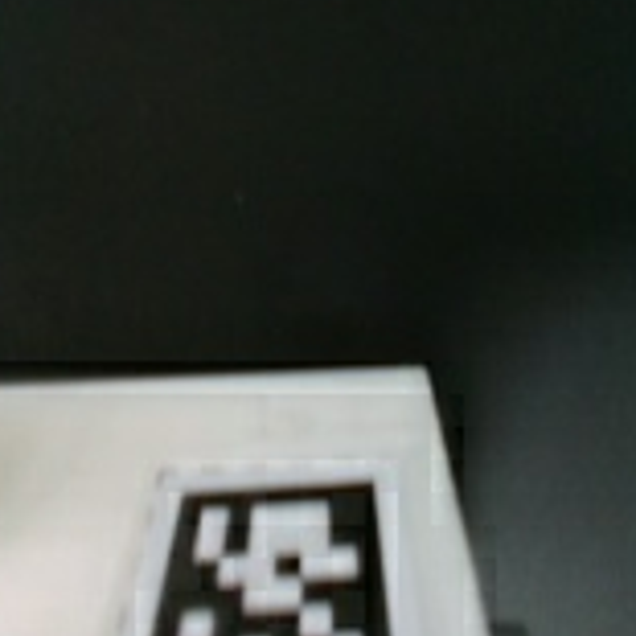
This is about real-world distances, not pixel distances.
[INFO] the point at (588,490) to the point at (400,26) straight line: 4.8 centimetres.
[INFO] the point at (367,387) z-depth: 9.1 centimetres.
[INFO] depth at the point at (428,26): 8.3 centimetres.
[INFO] depth of the point at (478,112): 8.5 centimetres.
[INFO] the point at (588,490) range from camera: 9.5 centimetres.
[INFO] the point at (26,285) / the point at (428,26) distance: 5.6 centimetres.
